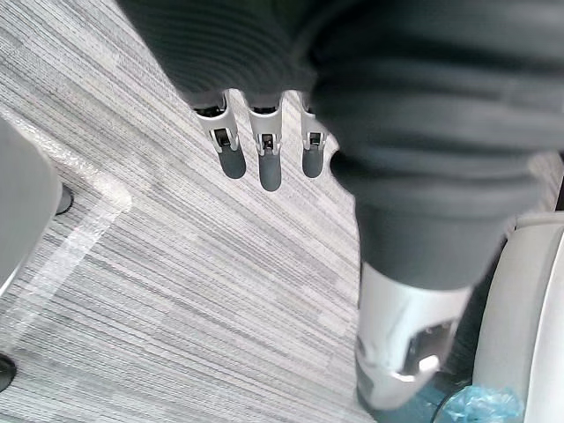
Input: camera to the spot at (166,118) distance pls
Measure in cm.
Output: About 49.8 cm
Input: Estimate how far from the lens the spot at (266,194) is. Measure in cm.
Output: About 60.8 cm
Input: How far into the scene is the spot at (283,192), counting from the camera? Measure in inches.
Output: About 24.8 in
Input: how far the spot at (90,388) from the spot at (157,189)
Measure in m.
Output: About 0.366 m
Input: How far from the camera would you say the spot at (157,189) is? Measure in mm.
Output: About 498 mm
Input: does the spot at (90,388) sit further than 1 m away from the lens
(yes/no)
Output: No
